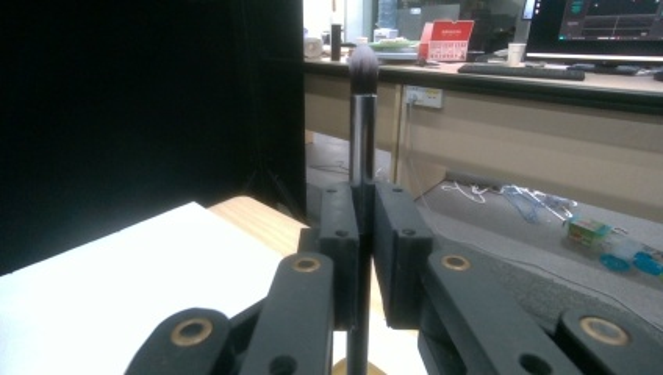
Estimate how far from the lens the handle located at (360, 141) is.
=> The picture puts the handle located at (360, 141) at a depth of 0.10 metres.
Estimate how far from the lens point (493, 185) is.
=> The picture puts point (493, 185) at a depth of 2.16 metres.
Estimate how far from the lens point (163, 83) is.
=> The picture puts point (163, 83) at a depth of 1.06 metres.
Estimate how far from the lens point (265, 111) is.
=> The picture puts point (265, 111) at a depth of 1.39 metres.
